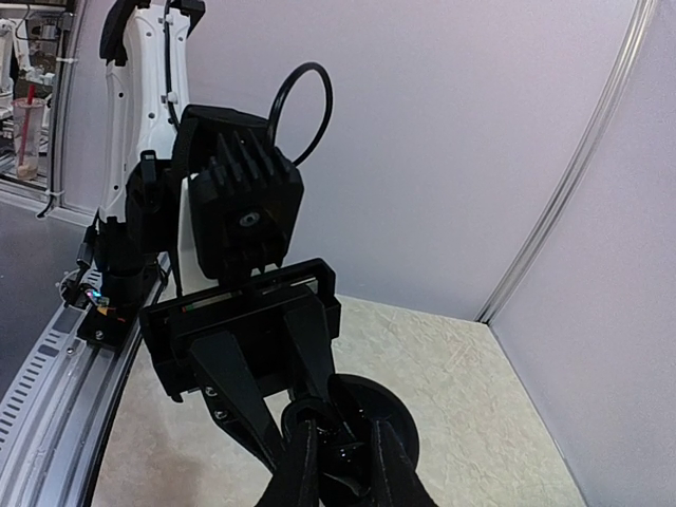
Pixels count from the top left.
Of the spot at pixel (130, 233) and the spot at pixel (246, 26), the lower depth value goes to the spot at pixel (130, 233).
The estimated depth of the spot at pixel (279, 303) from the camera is 16.0 centimeters.
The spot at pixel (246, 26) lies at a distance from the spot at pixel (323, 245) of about 43.3 centimeters.
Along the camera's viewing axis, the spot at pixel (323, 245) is 71.6 centimeters out.
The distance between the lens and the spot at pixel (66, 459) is 25.1 centimeters.
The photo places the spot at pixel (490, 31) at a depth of 52.8 centimeters.
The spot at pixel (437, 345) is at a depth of 67.5 centimeters.
